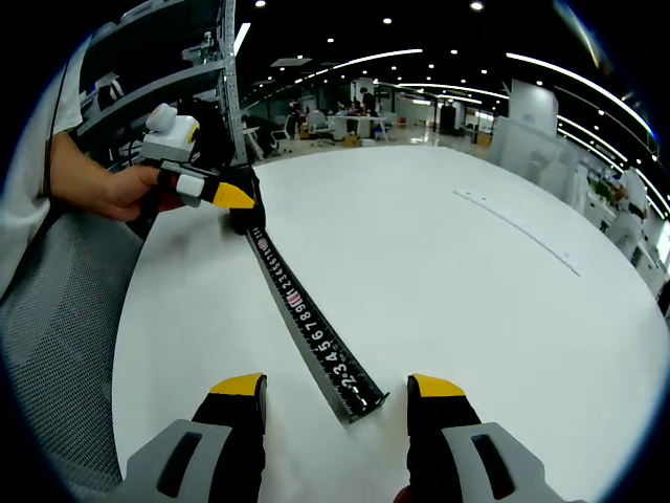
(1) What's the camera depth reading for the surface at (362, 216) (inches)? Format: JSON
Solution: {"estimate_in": 12.2}
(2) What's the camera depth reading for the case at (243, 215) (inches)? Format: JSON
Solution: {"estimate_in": 10.8}
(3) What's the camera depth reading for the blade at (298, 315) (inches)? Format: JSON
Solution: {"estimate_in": 6.8}
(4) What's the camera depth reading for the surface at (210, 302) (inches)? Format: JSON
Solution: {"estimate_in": 7.7}
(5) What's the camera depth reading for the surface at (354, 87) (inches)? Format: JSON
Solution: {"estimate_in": 171.4}
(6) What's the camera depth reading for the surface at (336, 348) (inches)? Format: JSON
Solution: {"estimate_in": 5.7}
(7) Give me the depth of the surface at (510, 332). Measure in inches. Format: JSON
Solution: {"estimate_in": 5.7}
